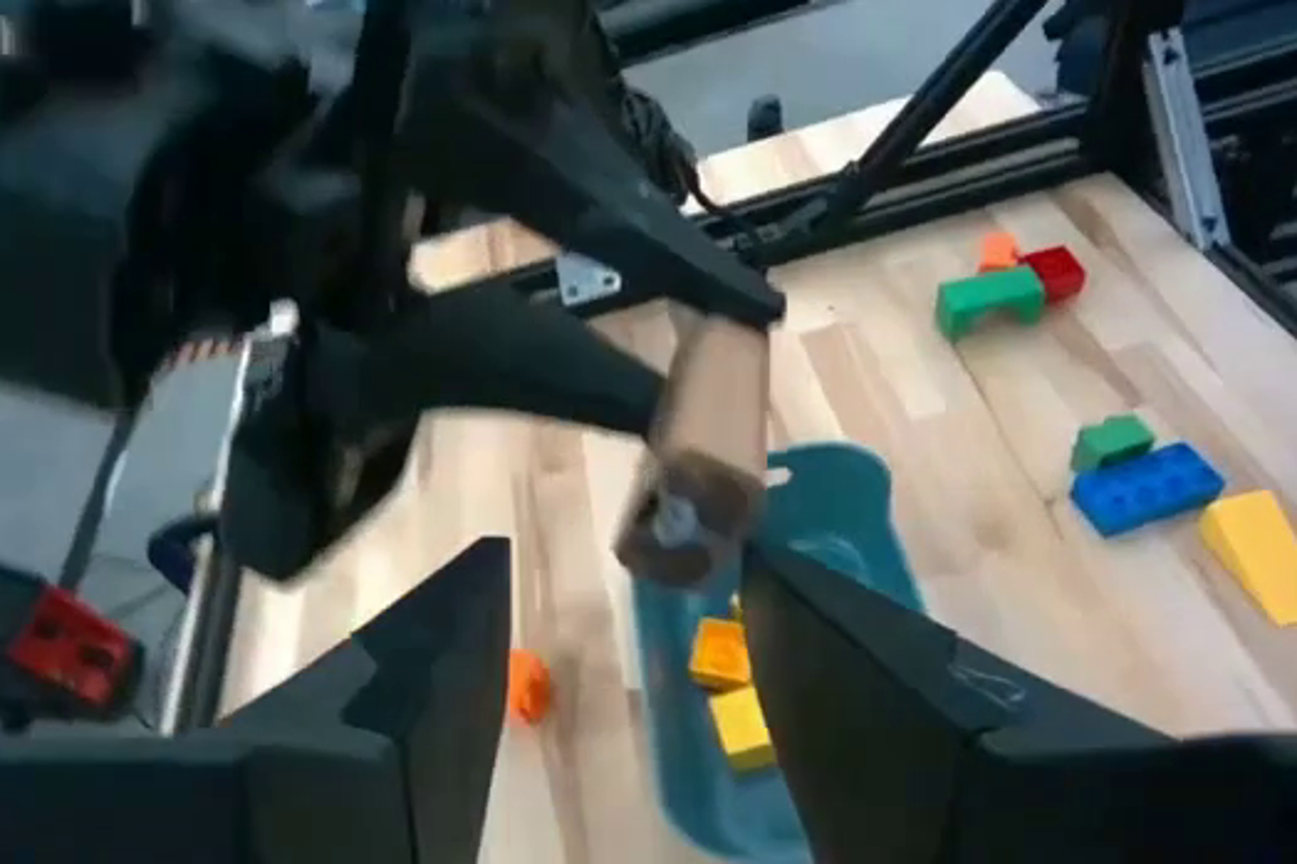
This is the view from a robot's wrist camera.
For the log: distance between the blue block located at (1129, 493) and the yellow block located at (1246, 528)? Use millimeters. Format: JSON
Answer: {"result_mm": 52}
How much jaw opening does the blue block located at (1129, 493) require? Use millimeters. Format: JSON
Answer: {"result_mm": 34}
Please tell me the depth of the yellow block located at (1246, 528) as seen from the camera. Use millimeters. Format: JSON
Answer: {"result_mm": 411}
